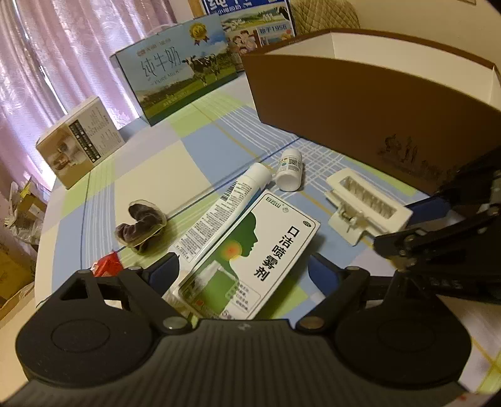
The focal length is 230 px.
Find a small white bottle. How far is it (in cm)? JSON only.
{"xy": [289, 172], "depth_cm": 23.3}
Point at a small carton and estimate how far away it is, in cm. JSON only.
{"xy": [86, 136], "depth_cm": 40.6}
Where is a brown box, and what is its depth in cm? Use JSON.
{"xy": [413, 108], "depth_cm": 15.0}
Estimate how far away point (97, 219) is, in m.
0.313
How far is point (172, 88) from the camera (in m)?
0.481
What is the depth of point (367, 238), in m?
0.184
